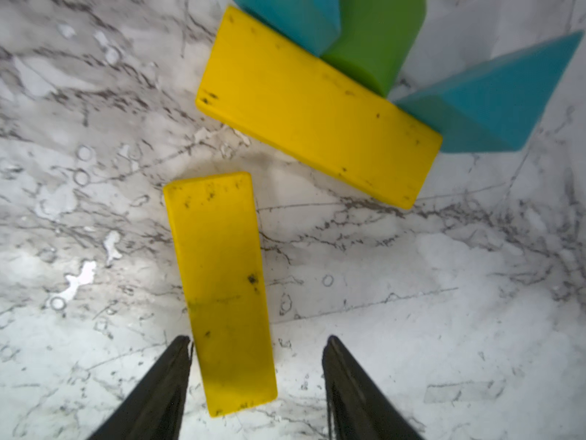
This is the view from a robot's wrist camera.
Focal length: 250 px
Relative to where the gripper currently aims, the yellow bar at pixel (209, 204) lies 0.7 inches left and 2.1 inches up.
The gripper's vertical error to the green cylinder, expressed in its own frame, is 4.1 inches up.
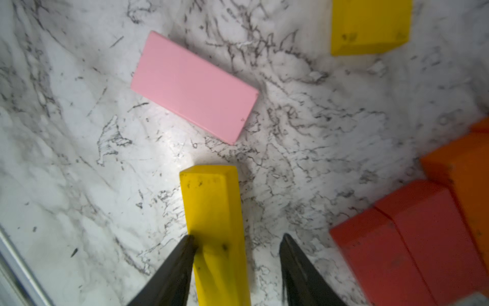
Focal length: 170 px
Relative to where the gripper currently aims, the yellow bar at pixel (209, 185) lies 0.6 inches left and 1.3 inches up.
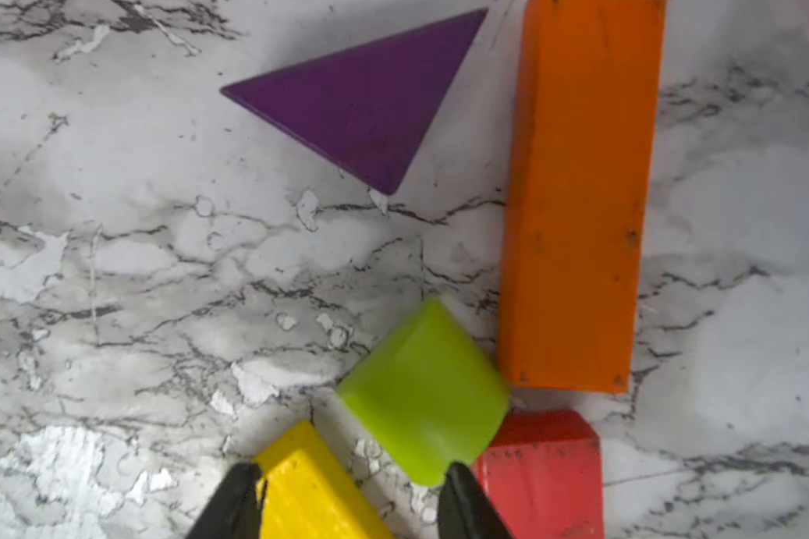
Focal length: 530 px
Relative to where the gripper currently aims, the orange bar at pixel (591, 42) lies 2.1 inches right and 2.6 inches up.
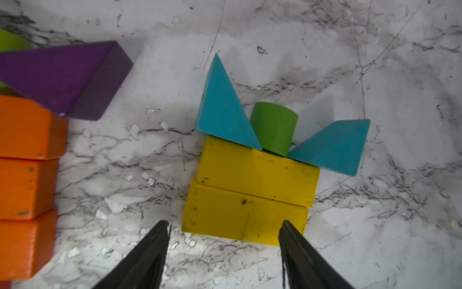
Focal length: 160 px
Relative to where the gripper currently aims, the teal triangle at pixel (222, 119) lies 0.1 inches left and 2.3 inches up.
